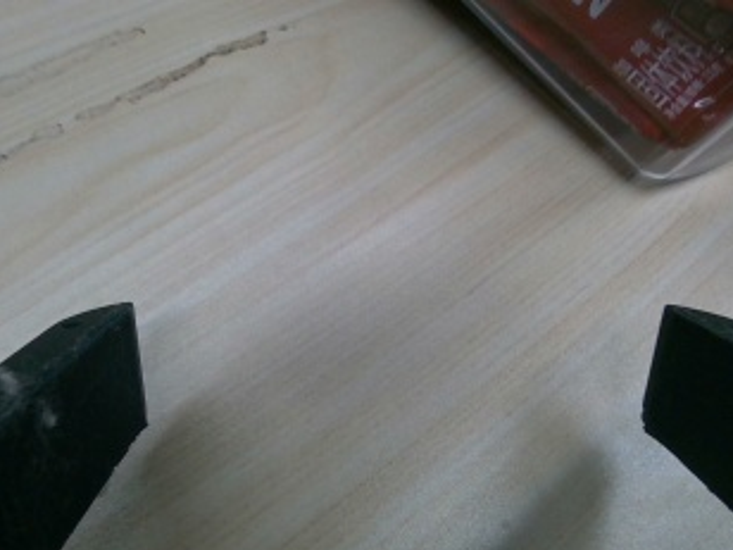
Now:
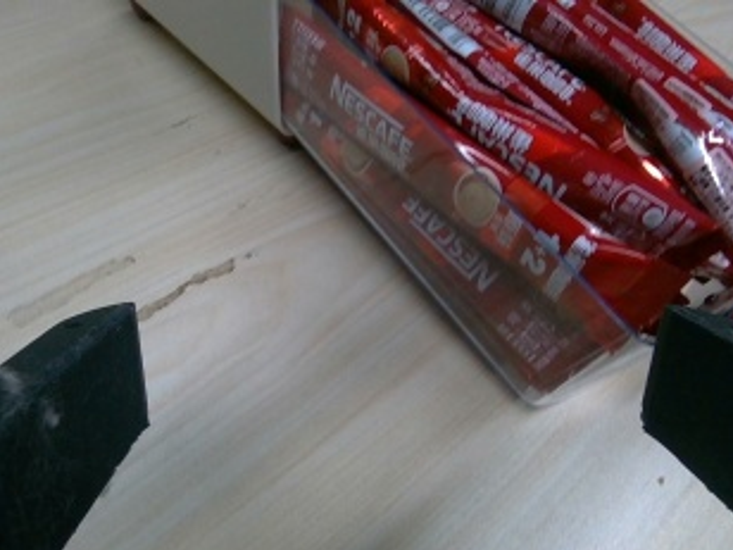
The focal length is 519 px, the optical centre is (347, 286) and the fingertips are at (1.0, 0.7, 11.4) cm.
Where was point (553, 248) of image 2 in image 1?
out of view
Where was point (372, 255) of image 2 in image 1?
[437, 28]
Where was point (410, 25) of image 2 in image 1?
out of view
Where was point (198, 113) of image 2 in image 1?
out of view
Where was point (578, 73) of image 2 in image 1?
out of view
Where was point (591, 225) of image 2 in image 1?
out of view
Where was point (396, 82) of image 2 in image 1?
out of view
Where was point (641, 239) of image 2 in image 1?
out of view
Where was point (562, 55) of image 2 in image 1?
out of view
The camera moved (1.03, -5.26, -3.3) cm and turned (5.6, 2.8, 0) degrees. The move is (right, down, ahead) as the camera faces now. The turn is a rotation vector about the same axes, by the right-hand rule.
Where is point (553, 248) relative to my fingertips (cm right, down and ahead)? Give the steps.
Match in image 1: out of view, so can't triangulate
Depth ~ 12.9 cm
Right of the camera = (x - centre x) * depth / focal length = (553 - 347) * 12.9 / 519 = 5.1 cm
Down from the camera = (y - centre y) * depth / focal length = (248 - 286) * 12.9 / 519 = -0.9 cm
From the fingertips = (right, down, depth) - fingertips = (5.1, -0.9, 12.9) - (1.0, 0.7, 11.4) = (4.1, -1.6, 1.5) cm
Between the fingers? no
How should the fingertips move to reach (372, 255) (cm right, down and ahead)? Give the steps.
Match in image 1: (437, 28)
Lens distortion: small
Without the rotation = (437, 28) rotated by (-5.6, -2.8, 0) degrees = (408, 90)
Parallax in y = 90 - 255 = -165 px
Pixels from centre = 90 - 286 = -196 px
Depth = (focal length * move down - pixels from centre * move ahead) / parallax = (519 * (-5.26) - (-196) * (-3.3)) / (-165) = (-2729.94 - 646.8) / (-165) = -3376.74 / (-165) = 20.5 cm
Right of the camera = (x - centre x) * depth / focal length = (372 - 347) * 20.5 / 519 = 1.0 cm
Down from the camera = (y - centre y) * depth / focal length = (255 - 286) * 20.5 / 519 = -1.2 cm
From the fingertips = (right, down, depth) - fingertips = (1.0, -1.2, 20.5) - (1.0, 0.7, 11.4) = (0.0, -1.9, 9.1) cm
Between the fingers? no
